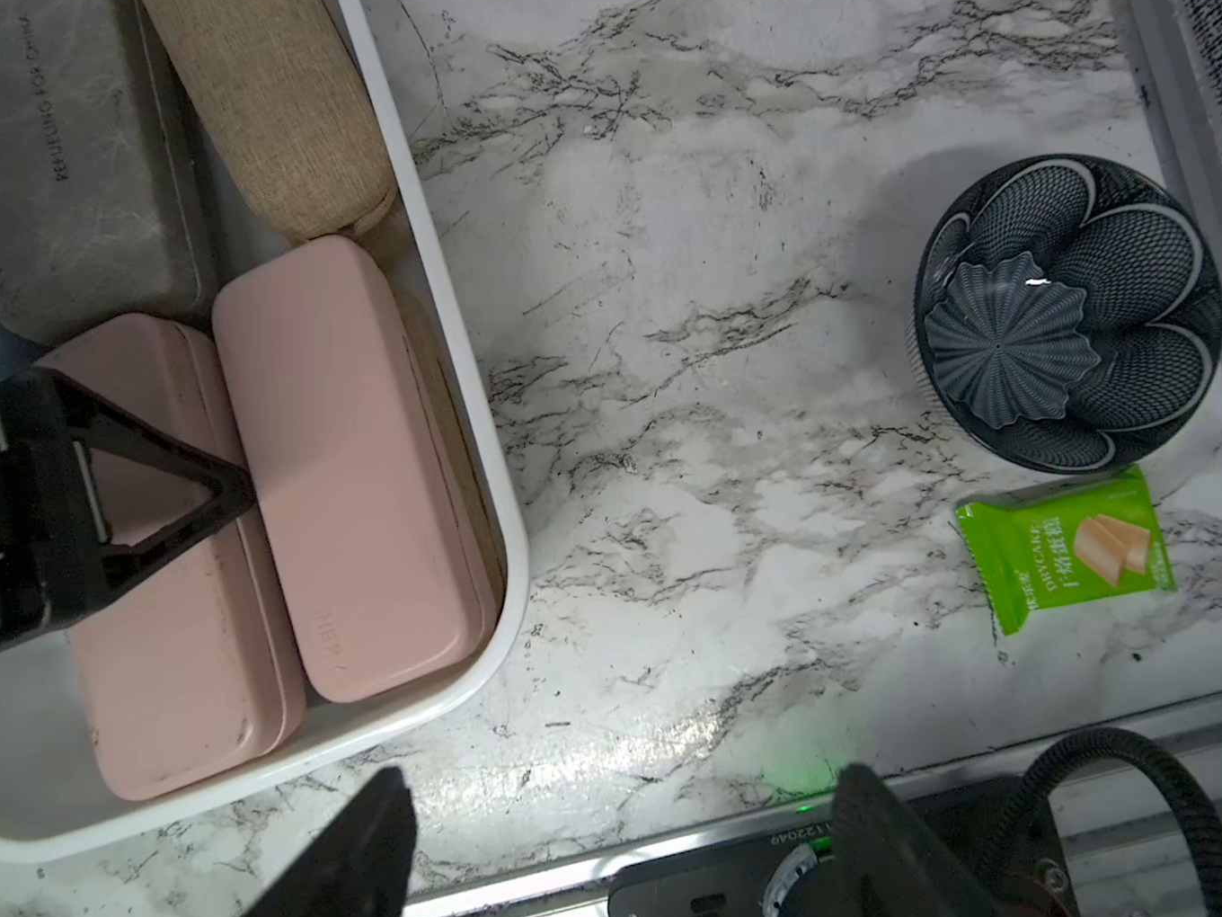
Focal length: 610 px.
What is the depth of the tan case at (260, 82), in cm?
23.1
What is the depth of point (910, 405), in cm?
29.2
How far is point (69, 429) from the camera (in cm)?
16.6
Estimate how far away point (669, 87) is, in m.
0.307
